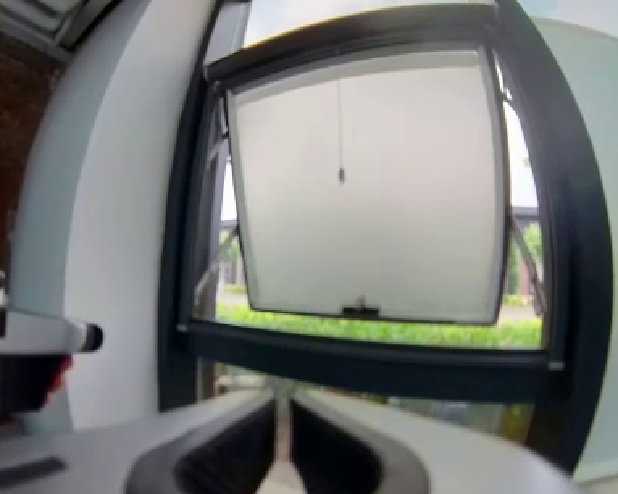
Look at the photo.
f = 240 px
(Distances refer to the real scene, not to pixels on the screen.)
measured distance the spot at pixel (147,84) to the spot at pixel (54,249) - 0.492 meters
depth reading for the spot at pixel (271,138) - 0.761 meters
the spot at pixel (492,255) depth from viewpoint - 0.608 meters
